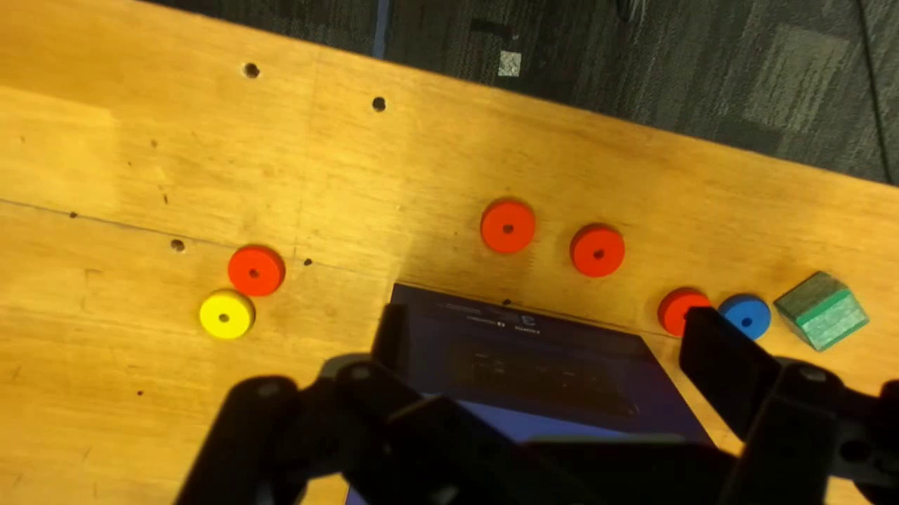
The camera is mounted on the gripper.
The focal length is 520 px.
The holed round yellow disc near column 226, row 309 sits 36 cm from the camera.
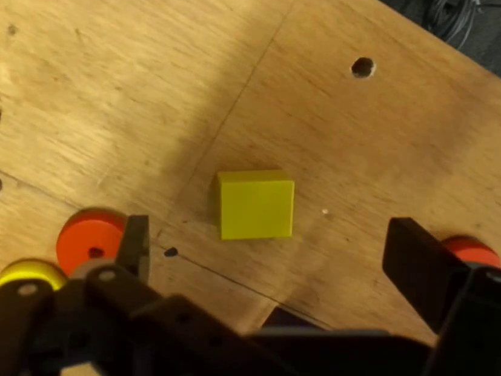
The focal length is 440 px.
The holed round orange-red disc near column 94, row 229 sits 19 cm from the camera.
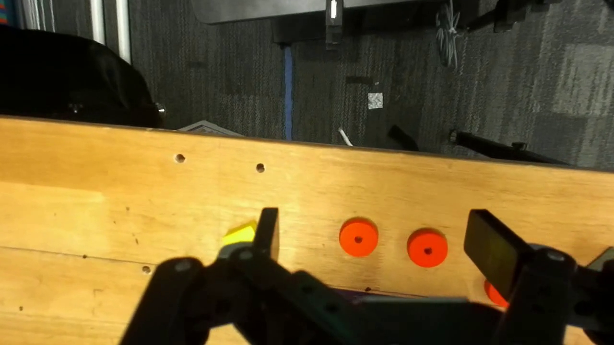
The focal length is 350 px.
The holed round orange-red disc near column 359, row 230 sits 33 cm from the camera.
